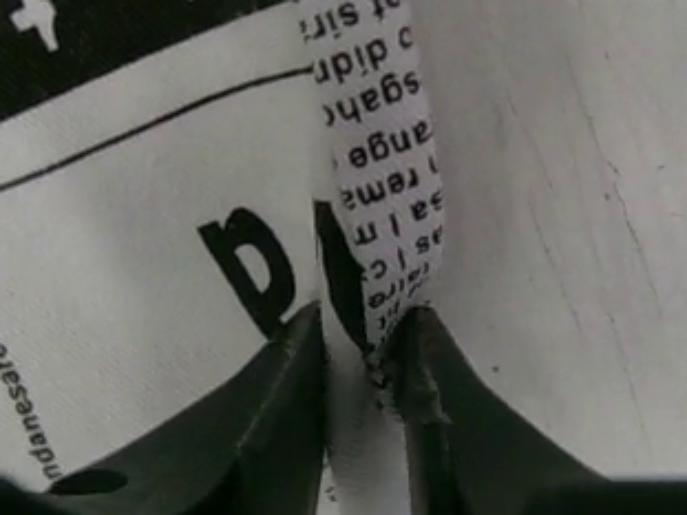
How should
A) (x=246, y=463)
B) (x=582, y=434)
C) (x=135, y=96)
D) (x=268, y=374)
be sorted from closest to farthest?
(x=246, y=463) < (x=268, y=374) < (x=135, y=96) < (x=582, y=434)

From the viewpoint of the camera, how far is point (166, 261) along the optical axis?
146mm

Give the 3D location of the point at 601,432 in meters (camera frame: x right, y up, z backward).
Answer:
(0.047, -0.032, -0.154)

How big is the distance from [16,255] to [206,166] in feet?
0.125

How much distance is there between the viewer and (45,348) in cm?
15.7

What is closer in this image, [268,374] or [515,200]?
[268,374]

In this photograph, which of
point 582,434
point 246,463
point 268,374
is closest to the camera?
point 246,463

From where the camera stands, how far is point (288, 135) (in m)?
0.131

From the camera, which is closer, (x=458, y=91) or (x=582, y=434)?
(x=458, y=91)

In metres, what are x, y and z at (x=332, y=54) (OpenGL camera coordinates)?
(-0.001, 0.028, -0.118)

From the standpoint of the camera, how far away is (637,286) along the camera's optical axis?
0.141m

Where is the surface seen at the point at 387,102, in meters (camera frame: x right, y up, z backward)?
(0.006, 0.022, -0.121)

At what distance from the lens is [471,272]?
14.2 cm

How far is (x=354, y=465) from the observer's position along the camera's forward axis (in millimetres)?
152

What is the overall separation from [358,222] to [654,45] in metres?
0.050

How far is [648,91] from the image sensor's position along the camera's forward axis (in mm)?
126

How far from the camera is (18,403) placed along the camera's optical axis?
16.3cm

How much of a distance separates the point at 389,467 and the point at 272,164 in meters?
0.057

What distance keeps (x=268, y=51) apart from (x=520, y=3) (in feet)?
0.121

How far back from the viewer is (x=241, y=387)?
10.5 centimetres

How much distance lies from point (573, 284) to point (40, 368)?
0.095m

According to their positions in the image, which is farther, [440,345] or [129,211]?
[129,211]

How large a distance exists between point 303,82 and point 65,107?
38mm
